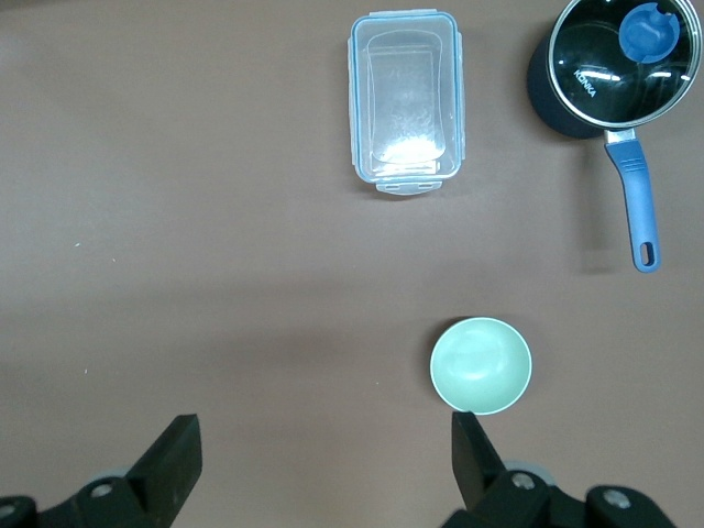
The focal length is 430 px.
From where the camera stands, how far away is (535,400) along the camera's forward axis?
62.0cm

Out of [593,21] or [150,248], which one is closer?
[593,21]

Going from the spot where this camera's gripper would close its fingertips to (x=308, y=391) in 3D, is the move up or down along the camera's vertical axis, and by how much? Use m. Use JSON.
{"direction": "down", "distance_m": 0.127}

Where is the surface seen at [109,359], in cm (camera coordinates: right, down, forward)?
(-37.4, 14.2, 64.3)

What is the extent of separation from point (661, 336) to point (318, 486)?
1.803ft

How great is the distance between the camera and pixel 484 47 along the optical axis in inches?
22.82

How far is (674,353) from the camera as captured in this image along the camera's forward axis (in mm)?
603

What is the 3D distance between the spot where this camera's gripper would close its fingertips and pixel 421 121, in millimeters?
462

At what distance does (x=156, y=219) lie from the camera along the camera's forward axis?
24.45 inches

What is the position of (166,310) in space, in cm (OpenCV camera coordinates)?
(-28.0, 6.7, 63.2)

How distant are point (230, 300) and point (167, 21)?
1.334 ft

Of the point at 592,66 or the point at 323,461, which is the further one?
the point at 323,461

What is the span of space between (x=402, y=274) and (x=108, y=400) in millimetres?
489

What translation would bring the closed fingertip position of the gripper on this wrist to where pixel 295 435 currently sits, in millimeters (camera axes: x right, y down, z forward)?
(-79, 196, 476)

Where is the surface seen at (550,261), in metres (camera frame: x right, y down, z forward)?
(0.278, -0.006, 0.601)

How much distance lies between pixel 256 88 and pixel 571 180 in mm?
460

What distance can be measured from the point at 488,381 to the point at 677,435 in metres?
0.29

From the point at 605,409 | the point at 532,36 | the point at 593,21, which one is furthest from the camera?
the point at 605,409

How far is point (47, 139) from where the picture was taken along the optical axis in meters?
0.62

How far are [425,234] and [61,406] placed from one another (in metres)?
0.62

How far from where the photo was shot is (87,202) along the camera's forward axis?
62.4 cm

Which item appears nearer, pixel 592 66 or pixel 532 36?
pixel 592 66

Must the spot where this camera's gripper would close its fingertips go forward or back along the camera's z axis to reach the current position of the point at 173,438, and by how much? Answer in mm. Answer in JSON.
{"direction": "back", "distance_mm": 34}

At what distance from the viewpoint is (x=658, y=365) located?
0.61 meters

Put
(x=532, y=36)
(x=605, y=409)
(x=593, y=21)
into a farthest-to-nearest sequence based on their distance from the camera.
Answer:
(x=605, y=409), (x=532, y=36), (x=593, y=21)

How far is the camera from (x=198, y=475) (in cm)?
14.5

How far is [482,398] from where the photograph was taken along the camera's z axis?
590mm
